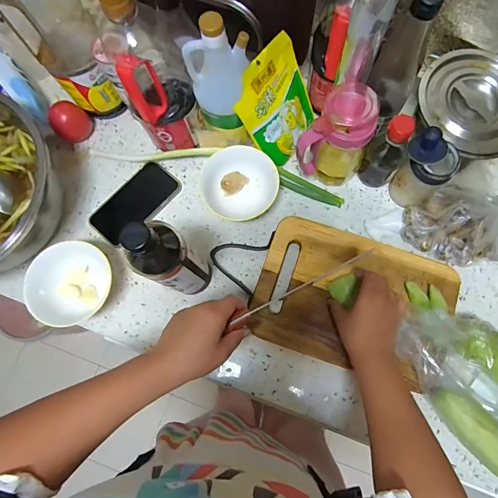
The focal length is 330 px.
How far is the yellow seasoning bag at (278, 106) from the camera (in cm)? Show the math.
Opposite edges: (283, 31), (278, 165)
True span across the line of sight ≈ 21.1 cm
Apparent span = √((283 - 278)² + (165 - 31)²) = 134 px
Depth = focal length · true span / apparent span = 330 · 21.1 / 134 = 52.0 cm
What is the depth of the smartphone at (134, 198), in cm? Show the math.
Opposite edges: (101, 236), (168, 172)
True span across the line of sight ≈ 15.6 cm
Apparent span = √((168 - 101)² + (236 - 172)²) = 93 px
Depth = focal length · true span / apparent span = 330 · 15.6 / 93 = 55.4 cm
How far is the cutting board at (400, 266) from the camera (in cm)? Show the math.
Opposite edges: (267, 250), (453, 312)
True span across the line of sight ≈ 30.7 cm
Apparent span = √((453 - 267)² + (312 - 250)²) = 196 px
Depth = focal length · true span / apparent span = 330 · 30.7 / 196 = 51.7 cm
